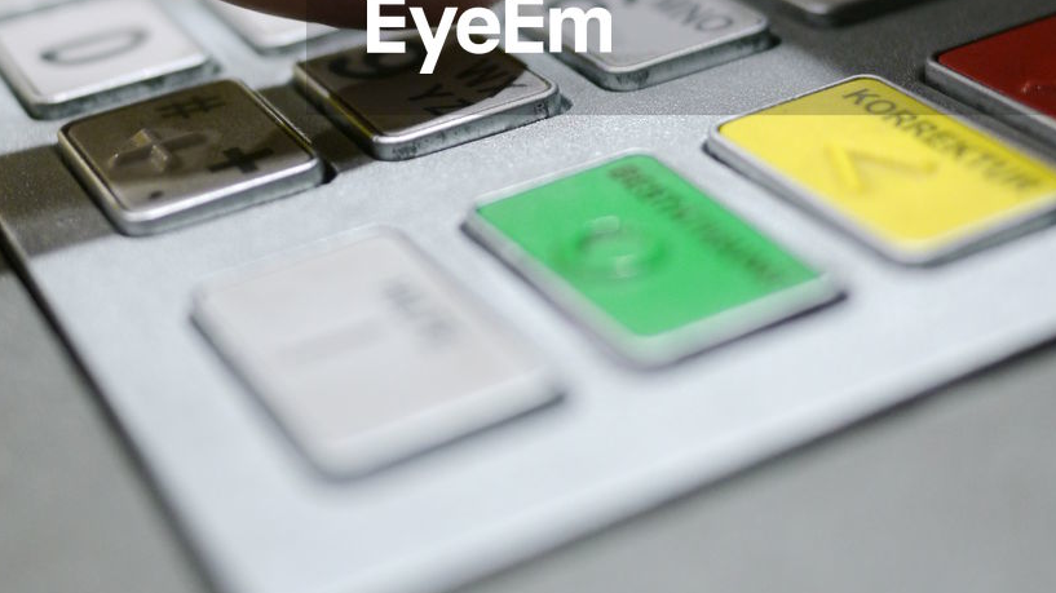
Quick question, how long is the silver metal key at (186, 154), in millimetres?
20 mm
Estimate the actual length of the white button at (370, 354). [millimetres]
26 mm
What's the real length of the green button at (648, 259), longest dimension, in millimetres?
27 mm
